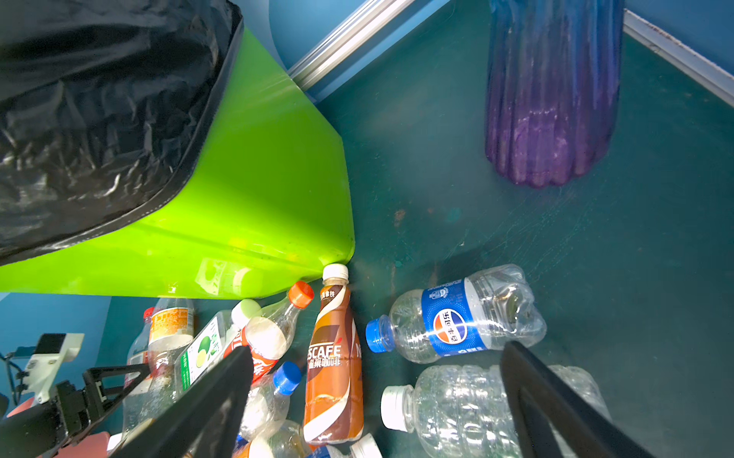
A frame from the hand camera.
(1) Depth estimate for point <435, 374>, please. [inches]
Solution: 8.5 inches.
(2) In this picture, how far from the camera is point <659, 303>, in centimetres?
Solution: 19.6 centimetres.
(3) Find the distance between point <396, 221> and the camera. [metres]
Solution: 0.335 metres.
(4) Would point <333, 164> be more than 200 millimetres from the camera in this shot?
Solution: Yes.
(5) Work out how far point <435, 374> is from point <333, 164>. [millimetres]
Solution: 272 millimetres.
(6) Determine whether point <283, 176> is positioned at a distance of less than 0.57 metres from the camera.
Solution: Yes.
